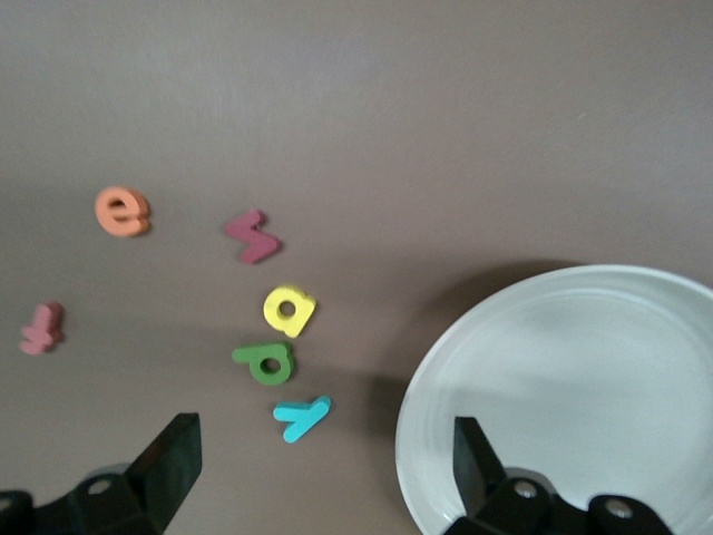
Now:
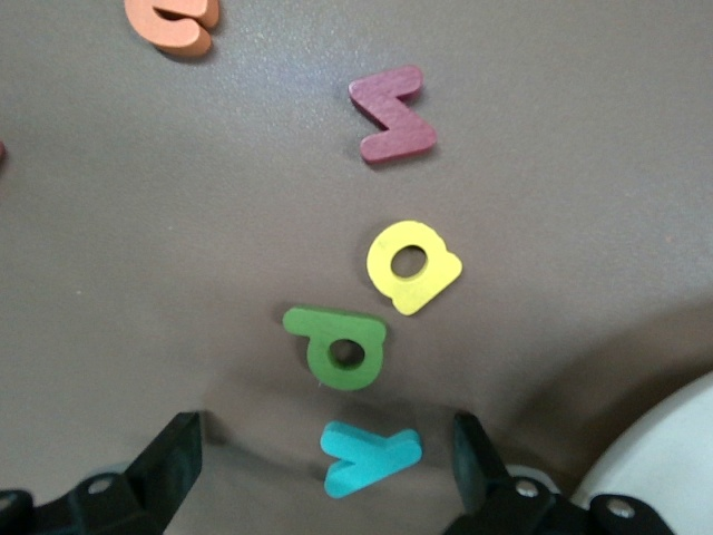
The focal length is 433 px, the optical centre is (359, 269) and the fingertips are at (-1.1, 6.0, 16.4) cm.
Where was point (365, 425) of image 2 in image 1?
[295, 400]
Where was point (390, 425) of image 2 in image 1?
[308, 396]
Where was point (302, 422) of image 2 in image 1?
[260, 407]
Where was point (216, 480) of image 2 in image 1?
[219, 448]
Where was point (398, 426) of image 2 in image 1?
[313, 395]
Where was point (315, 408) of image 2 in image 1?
[265, 397]
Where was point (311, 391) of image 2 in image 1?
[260, 389]
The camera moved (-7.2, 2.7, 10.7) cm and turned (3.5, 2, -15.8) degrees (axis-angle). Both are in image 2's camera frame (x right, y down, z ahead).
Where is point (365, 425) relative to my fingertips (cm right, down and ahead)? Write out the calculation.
Same point in image 1: (295, 400)
Lens distortion: small
Corrected for the turn = (295, 400) rotated by (-3.5, -2, 15.8) degrees = (240, 405)
Disparity in x = 240 - 365 = -125 px
Pixels from centre = 240 - 359 = -119 px
Depth = (focal length * move right - pixels from centre * move ahead) / disparity = (433 * (-7.2) - (-119) * 10.7) / (-125) = (-3117.6 - (-1273.3)) / (-125) = -1844.3 / (-125) = 14.8 cm
Right of the camera = (x - centre x) * depth / focal length = (365 - 359) * 14.8 / 433 = 0.2 cm
Down from the camera = (y - centre y) * depth / focal length = (425 - 269) * 14.8 / 433 = 5.3 cm
Offset = (right, down, depth) - fingertips = (0.2, 5.3, 14.8) - (-1.1, 6.0, 16.4) = (1.3, -0.7, -1.6) cm
Would the fingertips close on that exact spot? yes
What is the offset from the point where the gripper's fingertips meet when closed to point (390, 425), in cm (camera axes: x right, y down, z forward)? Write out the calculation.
Same point in image 1: (308, 396)
Lens distortion: small
Corrected for the turn = (308, 396) rotated by (-3.5, -2, 15.8) degrees = (254, 404)
Disparity in x = 254 - 390 = -136 px
Pixels from centre = 254 - 359 = -105 px
Depth = (focal length * move right - pixels from centre * move ahead) / disparity = (433 * (-7.2) - (-105) * 10.7) / (-136) = (-3117.6 - (-1123.5)) / (-136) = -1994.1 / (-136) = 14.7 cm
Right of the camera = (x - centre x) * depth / focal length = (390 - 359) * 14.7 / 433 = 1.1 cm
Down from the camera = (y - centre y) * depth / focal length = (425 - 269) * 14.7 / 433 = 5.3 cm
Offset = (right, down, depth) - fingertips = (1.1, 5.3, 14.7) - (-1.1, 6.0, 16.4) = (2.2, -0.7, -1.7) cm
Would the fingertips close on that exact spot? maybe
